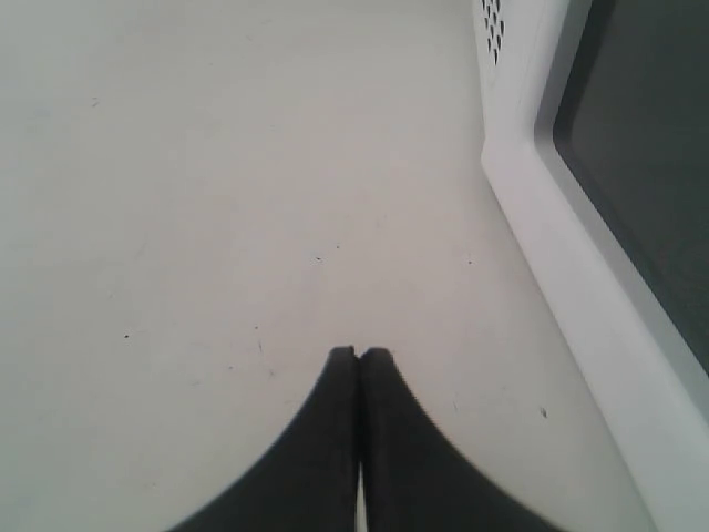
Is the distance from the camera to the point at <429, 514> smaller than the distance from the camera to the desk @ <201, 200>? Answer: Yep.
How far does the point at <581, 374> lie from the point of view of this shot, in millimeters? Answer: 272 millimeters.
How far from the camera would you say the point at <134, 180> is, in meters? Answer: 0.389 meters.
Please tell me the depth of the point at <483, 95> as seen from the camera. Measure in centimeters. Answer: 42.4 centimeters.
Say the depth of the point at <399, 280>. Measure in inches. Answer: 12.4 inches.
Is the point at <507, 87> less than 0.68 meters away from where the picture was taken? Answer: Yep.
